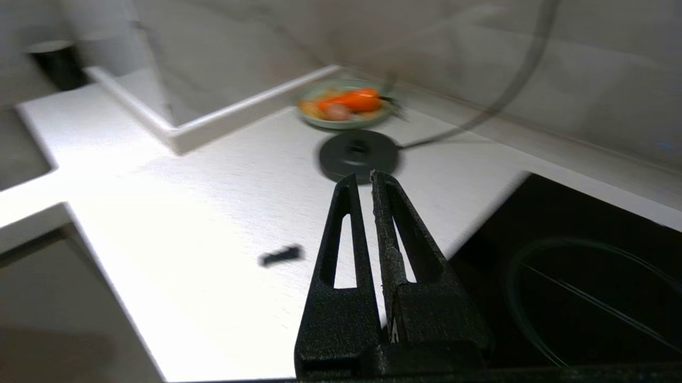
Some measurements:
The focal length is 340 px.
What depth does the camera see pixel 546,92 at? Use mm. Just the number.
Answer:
560
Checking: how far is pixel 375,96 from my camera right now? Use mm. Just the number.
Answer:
680
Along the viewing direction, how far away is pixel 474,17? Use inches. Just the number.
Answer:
22.6
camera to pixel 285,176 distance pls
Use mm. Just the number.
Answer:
554
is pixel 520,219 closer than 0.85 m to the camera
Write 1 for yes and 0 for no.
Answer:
1
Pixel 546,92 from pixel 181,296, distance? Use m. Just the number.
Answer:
0.618
